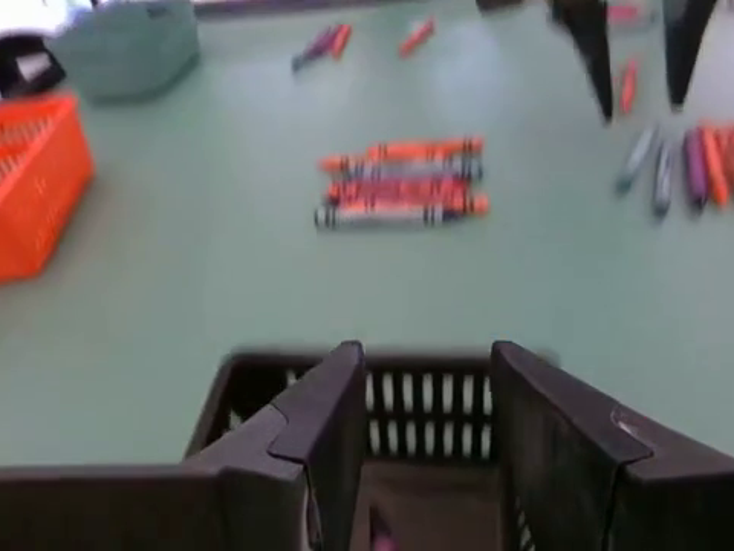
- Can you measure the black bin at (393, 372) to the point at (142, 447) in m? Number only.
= 0.124
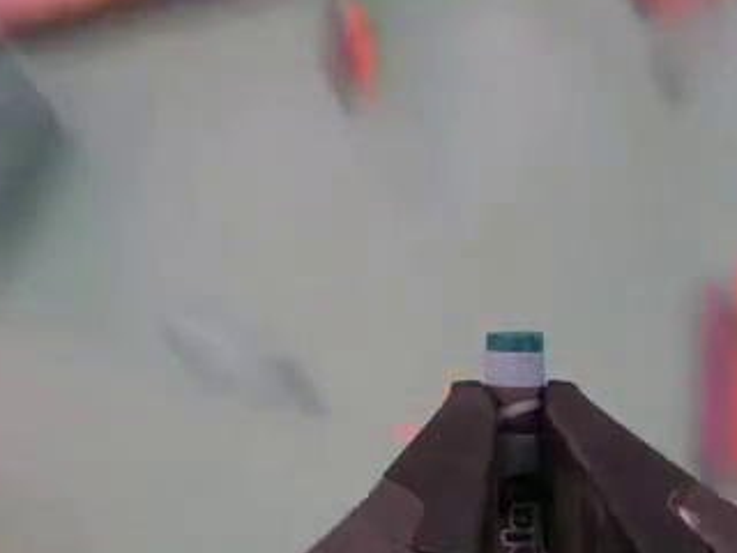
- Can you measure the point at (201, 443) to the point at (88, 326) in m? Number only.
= 0.108
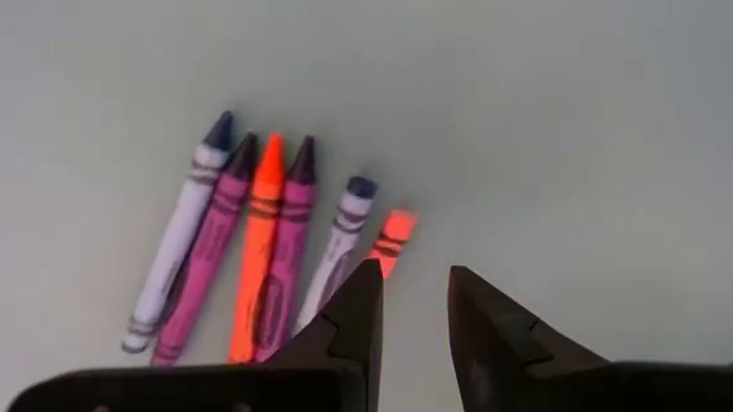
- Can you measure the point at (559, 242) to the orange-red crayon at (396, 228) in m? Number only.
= 0.049
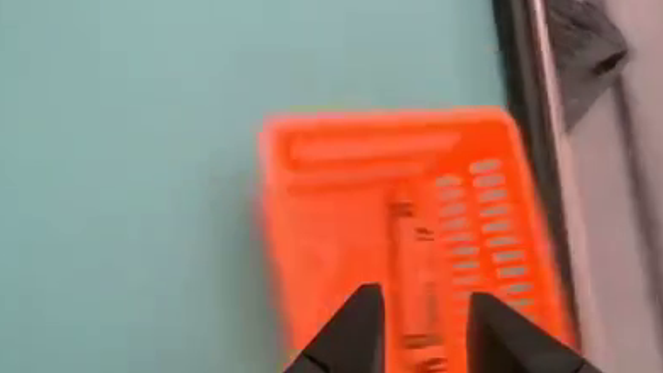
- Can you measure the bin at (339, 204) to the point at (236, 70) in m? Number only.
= 0.074
